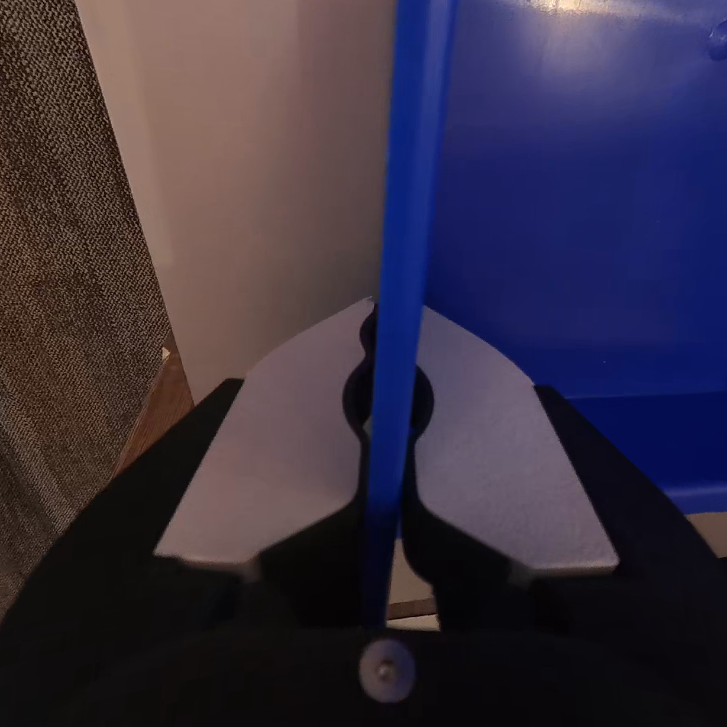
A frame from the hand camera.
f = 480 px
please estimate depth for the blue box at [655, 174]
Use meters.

It's about 0.146 meters away.

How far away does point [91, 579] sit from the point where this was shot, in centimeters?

Estimated at 6.4 centimeters.

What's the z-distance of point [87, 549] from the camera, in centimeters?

Roughly 6.8 centimeters.

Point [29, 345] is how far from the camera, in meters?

That's 1.024 meters.

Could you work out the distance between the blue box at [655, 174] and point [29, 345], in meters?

Best guess: 1.167 meters.

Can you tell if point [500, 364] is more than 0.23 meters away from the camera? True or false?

False

